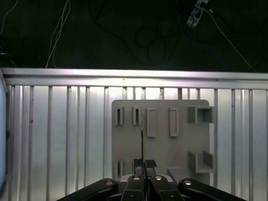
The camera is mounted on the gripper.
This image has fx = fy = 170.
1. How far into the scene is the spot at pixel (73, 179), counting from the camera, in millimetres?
It's about 350 mm away.
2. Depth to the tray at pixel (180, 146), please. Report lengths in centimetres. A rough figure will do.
Its depth is about 35 cm.
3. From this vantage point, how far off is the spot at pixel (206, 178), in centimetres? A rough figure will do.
35 cm.
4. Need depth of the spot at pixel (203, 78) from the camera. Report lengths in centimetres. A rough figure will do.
Close to 36 cm.
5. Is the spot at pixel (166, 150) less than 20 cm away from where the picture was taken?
No
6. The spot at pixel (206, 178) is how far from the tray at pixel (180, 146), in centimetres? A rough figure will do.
Around 9 cm.
